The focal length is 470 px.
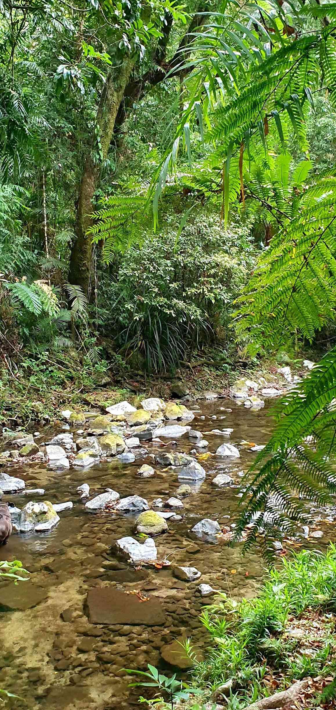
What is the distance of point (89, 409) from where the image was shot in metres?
6.60

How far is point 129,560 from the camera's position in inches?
122

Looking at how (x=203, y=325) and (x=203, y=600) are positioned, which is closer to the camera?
(x=203, y=600)

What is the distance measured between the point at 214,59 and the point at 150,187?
312 millimetres

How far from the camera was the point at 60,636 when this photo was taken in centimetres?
238

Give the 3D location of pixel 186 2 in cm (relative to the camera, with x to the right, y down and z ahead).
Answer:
(33, -635, 825)

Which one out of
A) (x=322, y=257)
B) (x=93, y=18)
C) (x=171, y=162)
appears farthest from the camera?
(x=93, y=18)

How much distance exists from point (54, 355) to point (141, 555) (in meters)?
4.47

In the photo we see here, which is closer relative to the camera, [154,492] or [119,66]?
[154,492]

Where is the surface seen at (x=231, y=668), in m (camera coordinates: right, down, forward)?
(0.27, 1.32, 2.00)

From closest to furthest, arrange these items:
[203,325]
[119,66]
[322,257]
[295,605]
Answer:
[322,257]
[295,605]
[119,66]
[203,325]

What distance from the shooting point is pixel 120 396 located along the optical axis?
701 centimetres

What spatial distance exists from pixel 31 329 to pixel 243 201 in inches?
244

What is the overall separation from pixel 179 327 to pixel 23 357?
2725 mm

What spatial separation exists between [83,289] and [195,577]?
576 centimetres

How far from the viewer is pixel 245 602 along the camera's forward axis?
7.81ft

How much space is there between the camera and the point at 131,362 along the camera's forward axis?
25.7 ft

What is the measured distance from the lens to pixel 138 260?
295 inches

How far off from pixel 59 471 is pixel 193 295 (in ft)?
13.1

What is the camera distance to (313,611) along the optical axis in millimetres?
2215

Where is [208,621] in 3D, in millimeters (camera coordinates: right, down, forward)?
(199, 1301, 2326)

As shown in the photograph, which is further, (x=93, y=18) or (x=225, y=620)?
(x=93, y=18)

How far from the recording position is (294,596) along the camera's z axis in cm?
233
